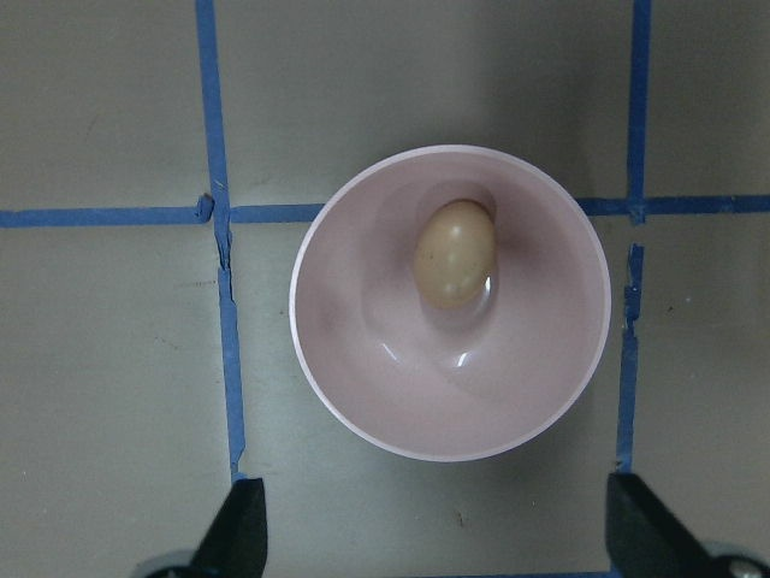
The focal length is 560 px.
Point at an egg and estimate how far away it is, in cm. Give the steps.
Position in the image: (452, 265)
Edges: (454, 201), (454, 307)
Apparent size = 307 - 201 = 106 px
Physical size ~ 5.5 cm
Distance = focal length * physical size / apparent size = 560 * 5.5 / 106 = 29.1 cm
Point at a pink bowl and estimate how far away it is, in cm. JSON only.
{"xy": [431, 384], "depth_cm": 31.6}
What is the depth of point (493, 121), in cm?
30.9
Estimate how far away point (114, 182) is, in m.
0.312
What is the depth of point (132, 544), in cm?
34.8
